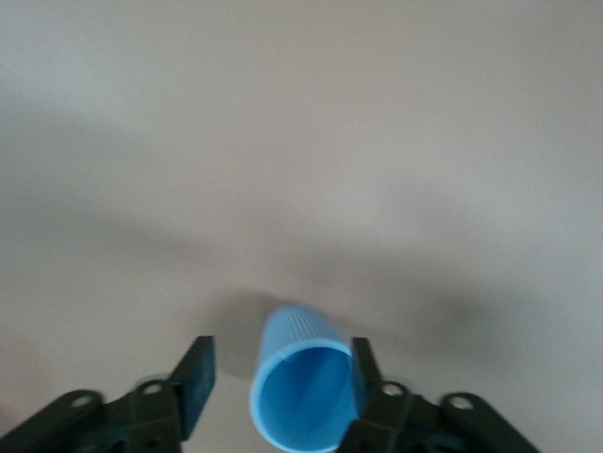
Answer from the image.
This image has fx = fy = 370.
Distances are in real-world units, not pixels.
The distance separating the spot at x=243, y=302 and the spot at x=7, y=270 is roughly one hundred eighty-six millimetres.
The distance between the lens and the spot at x=7, y=270 is two hundred eighty-four millimetres.
Measured from the camera, the spot at x=324, y=228 is three hundred eleven millimetres away.
The spot at x=73, y=270 and the spot at x=287, y=102 are two hundred eighteen millimetres apart.
